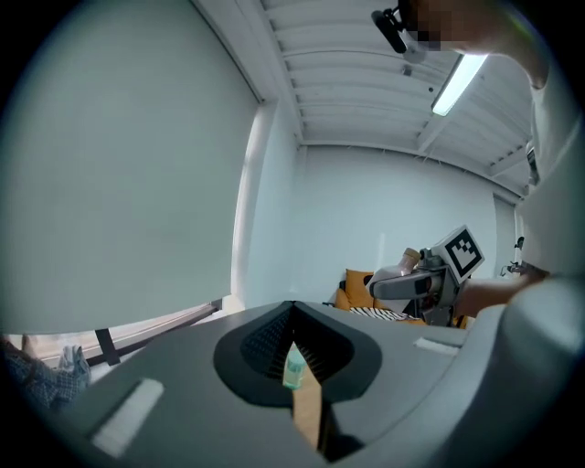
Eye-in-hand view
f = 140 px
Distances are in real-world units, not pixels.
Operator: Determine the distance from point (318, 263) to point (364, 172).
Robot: approx. 1.58 meters
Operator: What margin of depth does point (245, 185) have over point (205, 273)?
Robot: approx. 0.34 meters
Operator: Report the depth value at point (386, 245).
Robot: approx. 1.77 meters
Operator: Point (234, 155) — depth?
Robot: approx. 0.90 meters
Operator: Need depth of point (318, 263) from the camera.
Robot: approx. 1.97 meters
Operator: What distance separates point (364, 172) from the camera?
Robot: approx. 1.90 meters
